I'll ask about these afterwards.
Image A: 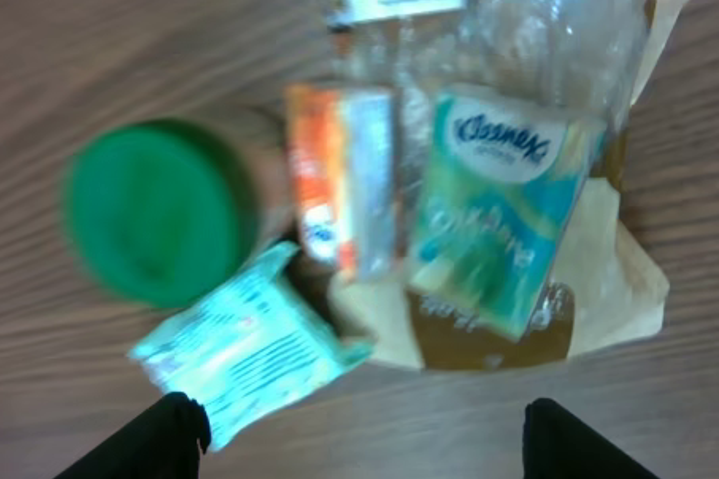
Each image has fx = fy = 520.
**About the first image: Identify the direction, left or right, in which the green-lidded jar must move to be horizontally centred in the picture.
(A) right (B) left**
A

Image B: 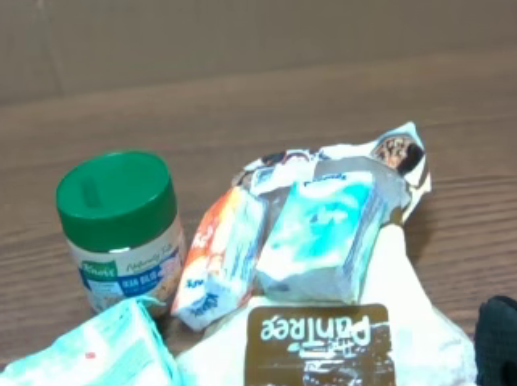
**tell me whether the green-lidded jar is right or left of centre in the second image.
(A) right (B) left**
B

